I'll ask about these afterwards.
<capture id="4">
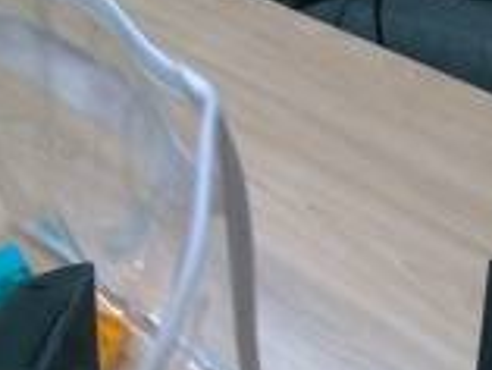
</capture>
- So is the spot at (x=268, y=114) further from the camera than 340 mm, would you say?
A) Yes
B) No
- A) Yes
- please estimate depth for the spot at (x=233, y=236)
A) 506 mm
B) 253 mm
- B) 253 mm
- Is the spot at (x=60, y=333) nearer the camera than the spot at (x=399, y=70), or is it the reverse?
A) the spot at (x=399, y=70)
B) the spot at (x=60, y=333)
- B) the spot at (x=60, y=333)
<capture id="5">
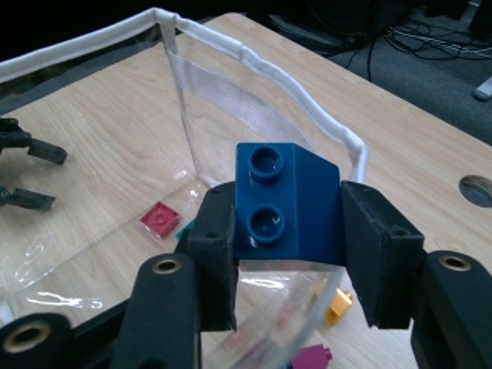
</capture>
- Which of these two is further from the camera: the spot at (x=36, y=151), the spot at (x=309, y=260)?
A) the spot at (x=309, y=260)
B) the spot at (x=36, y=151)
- B) the spot at (x=36, y=151)
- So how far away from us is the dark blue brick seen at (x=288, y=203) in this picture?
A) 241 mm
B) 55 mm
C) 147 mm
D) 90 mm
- D) 90 mm
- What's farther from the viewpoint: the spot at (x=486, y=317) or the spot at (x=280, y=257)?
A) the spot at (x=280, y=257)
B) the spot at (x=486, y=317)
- A) the spot at (x=280, y=257)
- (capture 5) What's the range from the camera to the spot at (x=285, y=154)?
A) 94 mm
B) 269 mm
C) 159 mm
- A) 94 mm
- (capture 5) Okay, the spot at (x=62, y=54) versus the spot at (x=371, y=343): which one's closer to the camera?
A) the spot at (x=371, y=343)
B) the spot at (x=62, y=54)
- B) the spot at (x=62, y=54)
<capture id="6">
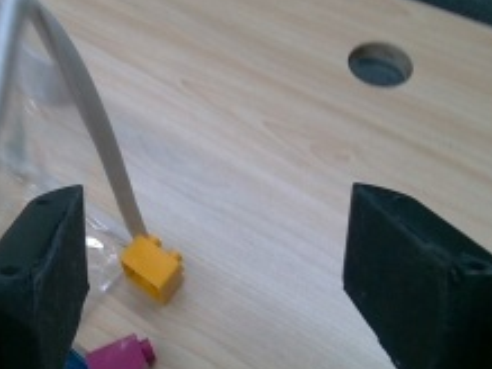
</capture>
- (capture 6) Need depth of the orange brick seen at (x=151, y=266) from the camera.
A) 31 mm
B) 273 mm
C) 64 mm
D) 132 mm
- B) 273 mm
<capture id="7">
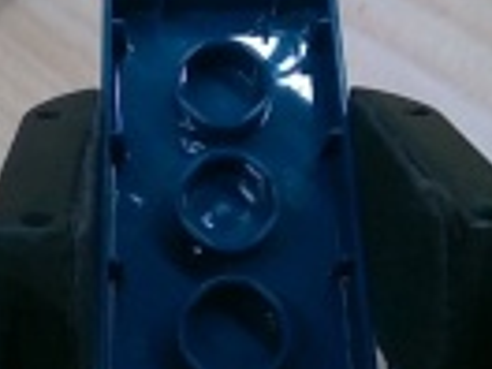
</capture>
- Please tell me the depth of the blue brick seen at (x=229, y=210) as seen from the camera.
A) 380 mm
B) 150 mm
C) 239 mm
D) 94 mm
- D) 94 mm
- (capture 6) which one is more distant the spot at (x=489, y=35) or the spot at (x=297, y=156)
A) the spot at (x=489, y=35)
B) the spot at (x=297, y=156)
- A) the spot at (x=489, y=35)
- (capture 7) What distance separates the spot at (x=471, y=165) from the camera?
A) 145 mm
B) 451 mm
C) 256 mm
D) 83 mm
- D) 83 mm
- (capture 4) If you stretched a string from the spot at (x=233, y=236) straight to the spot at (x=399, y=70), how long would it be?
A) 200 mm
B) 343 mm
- B) 343 mm
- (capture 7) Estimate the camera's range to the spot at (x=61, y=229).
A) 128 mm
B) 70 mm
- B) 70 mm
